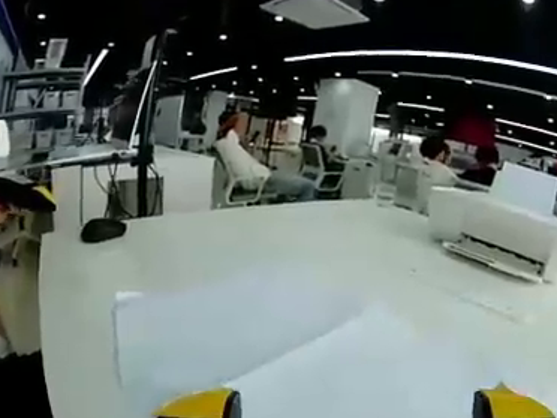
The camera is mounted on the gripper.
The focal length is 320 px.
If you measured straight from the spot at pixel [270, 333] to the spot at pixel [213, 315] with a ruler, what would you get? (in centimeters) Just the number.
7.4

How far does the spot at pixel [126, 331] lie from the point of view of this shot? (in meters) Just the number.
0.299

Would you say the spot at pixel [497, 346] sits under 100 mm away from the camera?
no

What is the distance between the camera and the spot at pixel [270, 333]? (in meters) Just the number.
0.330

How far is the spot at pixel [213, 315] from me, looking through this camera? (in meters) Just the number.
0.355

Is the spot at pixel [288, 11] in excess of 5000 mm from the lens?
no

